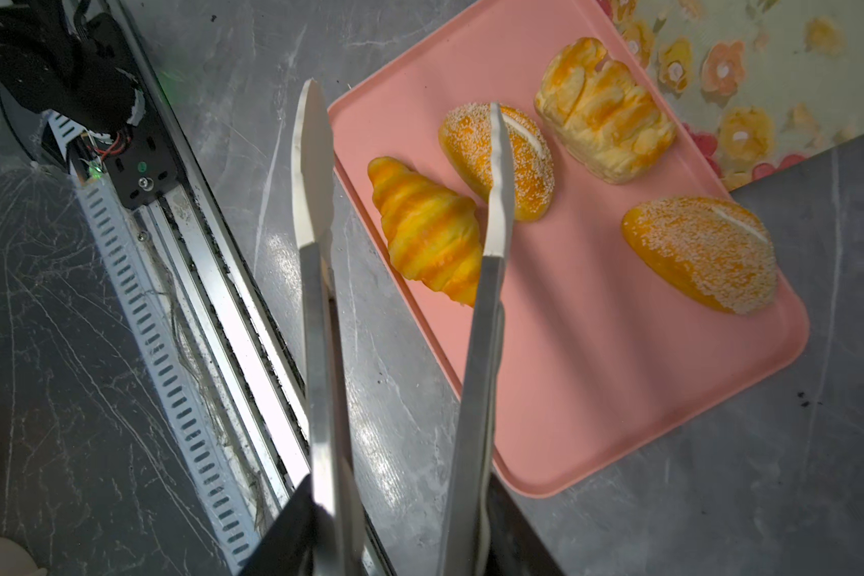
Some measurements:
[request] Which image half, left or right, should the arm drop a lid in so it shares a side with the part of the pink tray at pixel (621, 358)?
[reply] Right
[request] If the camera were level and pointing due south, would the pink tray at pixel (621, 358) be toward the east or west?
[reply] West
